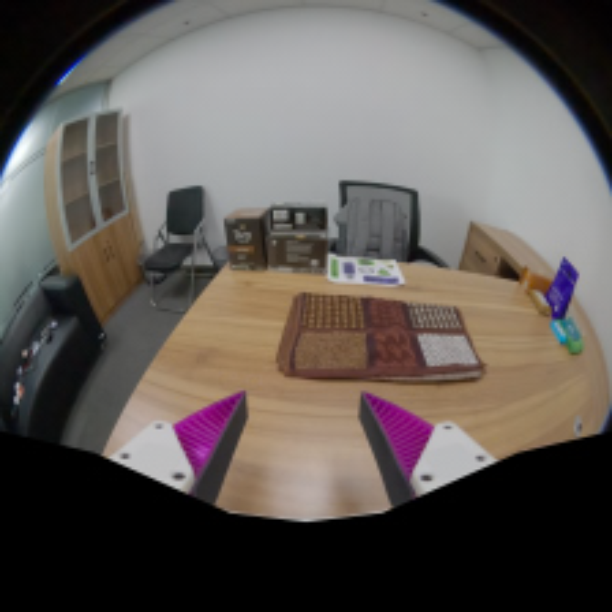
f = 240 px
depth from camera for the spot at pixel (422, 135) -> About 1.18 m.
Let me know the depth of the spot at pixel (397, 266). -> Estimated at 0.62 m.
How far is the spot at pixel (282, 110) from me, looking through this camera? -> Depth: 1.21 m.
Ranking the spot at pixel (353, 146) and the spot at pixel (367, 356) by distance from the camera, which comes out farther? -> The spot at pixel (353, 146) is more distant.
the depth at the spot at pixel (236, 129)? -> The depth is 1.30 m.
